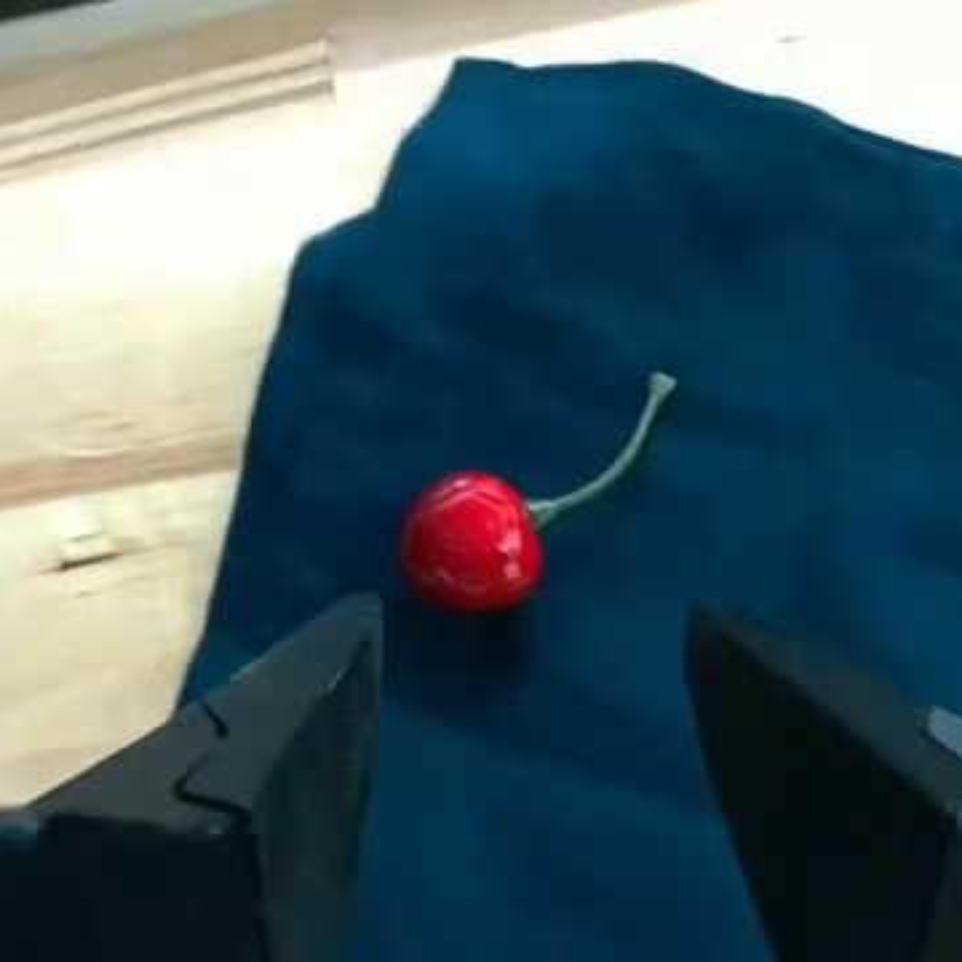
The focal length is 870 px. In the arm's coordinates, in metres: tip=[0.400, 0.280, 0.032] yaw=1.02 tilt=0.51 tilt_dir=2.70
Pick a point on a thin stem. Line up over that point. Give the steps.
Thin stem: at (546, 509)
Spot straight below the gripper: (546, 637)
Error right in the image ≈ 0.000 m
Error up in the image ≈ 0.020 m
Image right, in the arm's axes = (cos(yaw), sin(yaw)) = (cos(1.02), sin(1.02)) = (0.523, 0.852)
Image up, in the arm's axes = (-sin(yaw), cos(yaw)) = (-0.852, 0.523)
Move = error right × image right + error up × image up = 0.000 × (0.523, 0.852) + 0.020 × (-0.852, 0.523) = (-0.017, 0.010) m
Goal = tip + move = (0.400, 0.280) + (-0.017, 0.010) = (0.383, 0.290) m
Distance to move = √((-0.017)² + 0.010²) = 0.01972 m
Lined up to begin with (within 0.02 m)? 0.01972 < 0.02, so yes
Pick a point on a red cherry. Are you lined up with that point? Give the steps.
Red cherry: at (468, 538)
Spot straight below the gripper: (546, 637)
Error right in the image ≈ -0.011 m
Error up in the image ≈ 0.014 m
Image right, in the arm's axes = (cos(yaw), sin(yaw)) = (cos(1.02), sin(1.02)) = (0.523, 0.852)
Image up, in the arm's axes = (-sin(yaw), cos(yaw)) = (-0.852, 0.523)
Move = error right × image right + error up × image up = -0.011 × (0.523, 0.852) + 0.014 × (-0.852, 0.523) = (-0.018, -0.002) m
Goal = tip + move = (0.400, 0.280) + (-0.018, -0.002) = (0.382, 0.278) m
Distance to move = √((-0.018)² + (-0.002)²) = 0.018 m
Lined up (within 0.02 m)? 0.018 < 0.02, so yes
